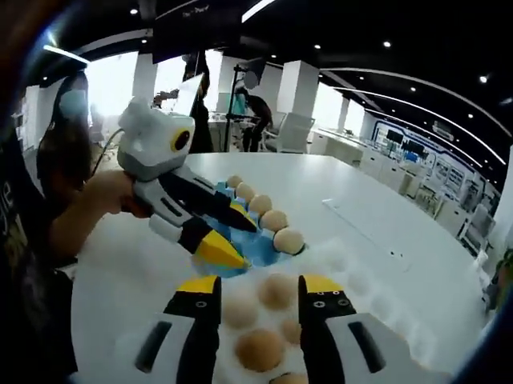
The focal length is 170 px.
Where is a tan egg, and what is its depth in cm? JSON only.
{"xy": [273, 220], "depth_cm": 26.3}
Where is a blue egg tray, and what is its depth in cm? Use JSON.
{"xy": [255, 246], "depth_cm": 23.3}
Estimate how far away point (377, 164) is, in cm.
208.0
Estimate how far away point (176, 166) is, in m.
0.18
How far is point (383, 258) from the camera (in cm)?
27.0
